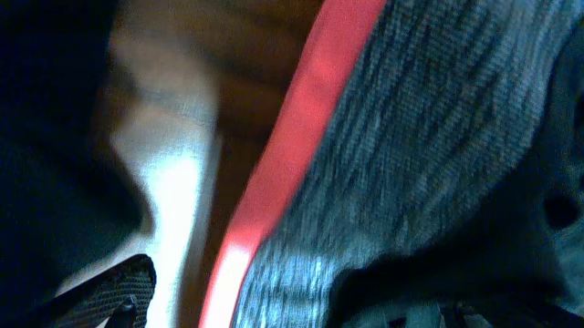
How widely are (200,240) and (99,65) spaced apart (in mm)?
68

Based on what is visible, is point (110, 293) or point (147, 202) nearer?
point (110, 293)

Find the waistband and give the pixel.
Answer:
(301, 156)

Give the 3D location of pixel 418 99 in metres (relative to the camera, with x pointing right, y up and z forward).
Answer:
(0.042, 0.022, 0.101)

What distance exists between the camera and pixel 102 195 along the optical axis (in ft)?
0.306

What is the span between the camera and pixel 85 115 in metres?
0.083

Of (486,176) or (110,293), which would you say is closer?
(110,293)

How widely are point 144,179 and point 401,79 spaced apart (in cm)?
9.0

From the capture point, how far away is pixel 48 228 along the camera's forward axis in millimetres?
92

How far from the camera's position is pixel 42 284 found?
0.098 meters

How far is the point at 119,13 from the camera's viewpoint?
76 millimetres

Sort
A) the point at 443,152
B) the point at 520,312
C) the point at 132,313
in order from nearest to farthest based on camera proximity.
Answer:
1. the point at 520,312
2. the point at 132,313
3. the point at 443,152

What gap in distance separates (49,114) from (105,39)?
1.02 inches

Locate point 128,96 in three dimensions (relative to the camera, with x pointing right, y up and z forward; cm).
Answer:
(-4.7, 1.9, 8.4)

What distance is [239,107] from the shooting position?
96 mm

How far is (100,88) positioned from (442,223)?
12.0 centimetres

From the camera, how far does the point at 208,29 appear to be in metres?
0.084

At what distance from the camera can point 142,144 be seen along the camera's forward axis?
0.091 metres
